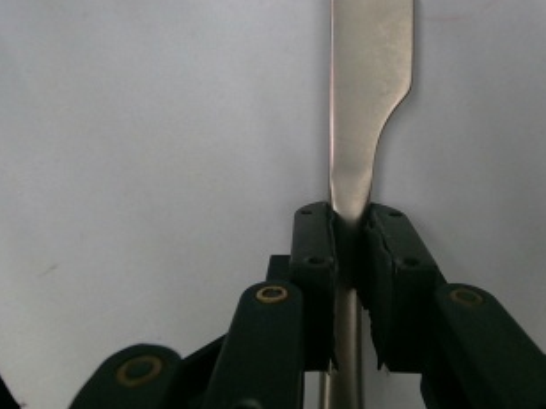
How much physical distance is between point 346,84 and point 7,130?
3.77 inches

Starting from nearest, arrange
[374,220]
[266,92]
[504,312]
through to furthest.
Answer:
1. [504,312]
2. [374,220]
3. [266,92]

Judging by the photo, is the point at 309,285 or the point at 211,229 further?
the point at 211,229

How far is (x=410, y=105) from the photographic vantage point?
0.102 m

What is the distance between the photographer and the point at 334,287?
7.2 cm

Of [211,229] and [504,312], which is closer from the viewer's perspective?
[504,312]

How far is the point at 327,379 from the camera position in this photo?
94 mm

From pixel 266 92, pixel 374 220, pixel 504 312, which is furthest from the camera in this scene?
pixel 266 92

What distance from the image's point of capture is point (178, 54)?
108mm

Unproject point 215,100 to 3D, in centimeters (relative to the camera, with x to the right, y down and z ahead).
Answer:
(-1.6, -2.9, 10.8)

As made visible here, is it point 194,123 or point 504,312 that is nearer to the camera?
point 504,312

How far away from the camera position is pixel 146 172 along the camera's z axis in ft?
0.369

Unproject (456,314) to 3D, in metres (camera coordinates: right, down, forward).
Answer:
(0.030, 0.018, 0.061)

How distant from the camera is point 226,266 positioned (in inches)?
4.46

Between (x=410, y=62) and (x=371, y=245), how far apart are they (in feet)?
0.150

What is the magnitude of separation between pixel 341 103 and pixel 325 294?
47 millimetres

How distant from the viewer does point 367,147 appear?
0.095 meters

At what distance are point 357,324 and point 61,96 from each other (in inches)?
3.97

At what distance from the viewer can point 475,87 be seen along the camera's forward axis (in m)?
0.100

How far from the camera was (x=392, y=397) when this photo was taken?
0.094m

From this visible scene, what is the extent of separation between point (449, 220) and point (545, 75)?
0.047 m

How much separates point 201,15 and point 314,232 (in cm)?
6.9

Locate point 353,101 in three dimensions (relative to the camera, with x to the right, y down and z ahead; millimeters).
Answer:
(19, -24, 87)
